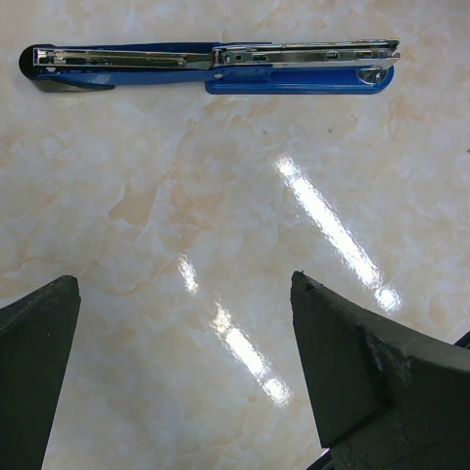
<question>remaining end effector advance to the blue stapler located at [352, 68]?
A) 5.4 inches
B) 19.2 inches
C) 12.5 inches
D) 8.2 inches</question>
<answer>D) 8.2 inches</answer>
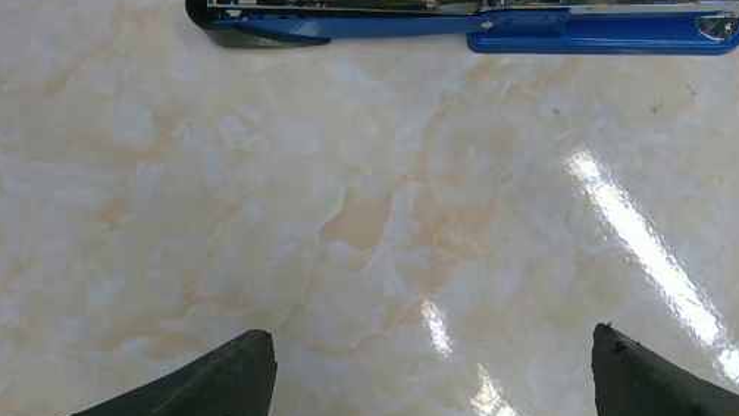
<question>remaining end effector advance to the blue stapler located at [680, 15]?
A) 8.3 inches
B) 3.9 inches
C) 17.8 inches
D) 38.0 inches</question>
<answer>A) 8.3 inches</answer>
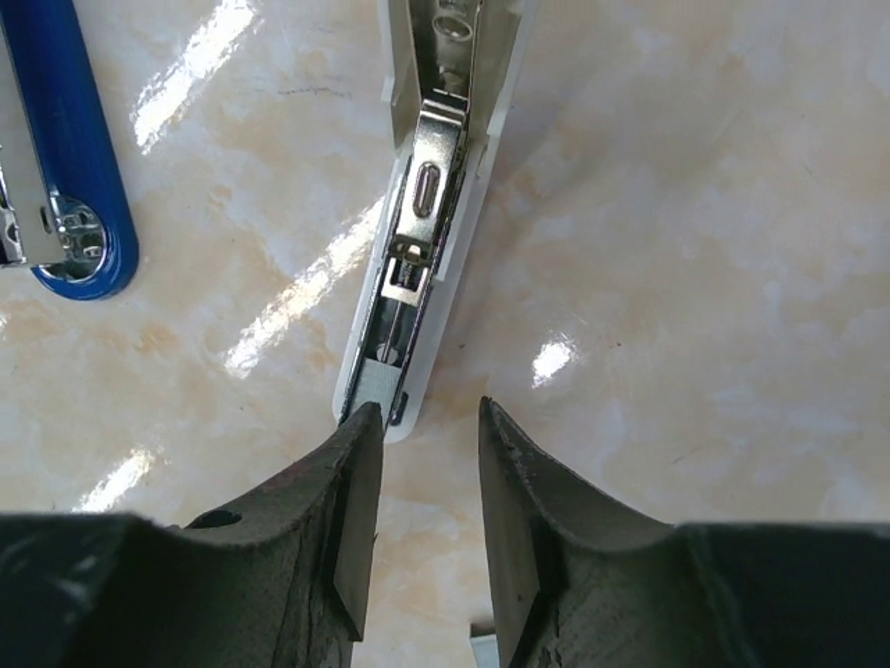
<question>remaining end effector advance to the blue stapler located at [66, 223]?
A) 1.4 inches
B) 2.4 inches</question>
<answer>B) 2.4 inches</answer>
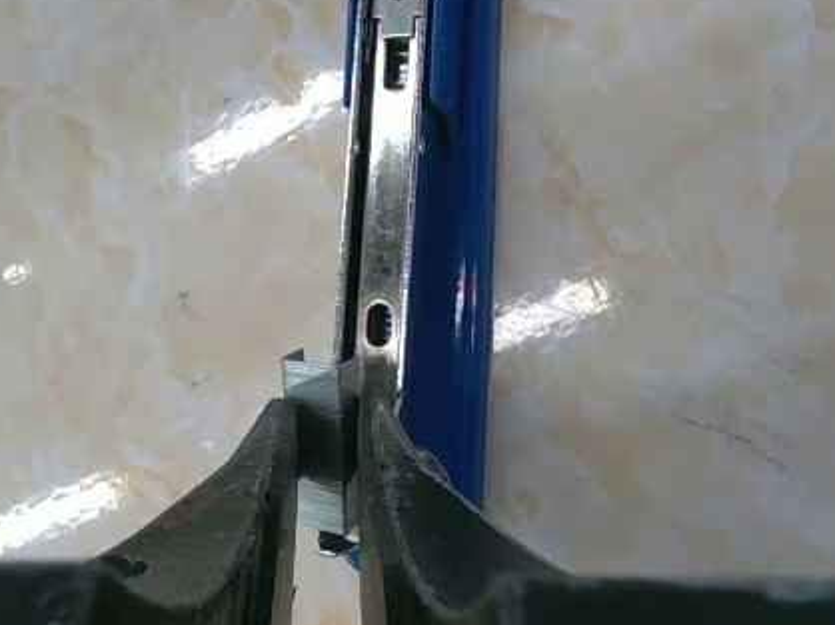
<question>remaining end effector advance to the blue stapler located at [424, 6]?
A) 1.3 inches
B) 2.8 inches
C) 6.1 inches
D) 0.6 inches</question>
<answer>B) 2.8 inches</answer>
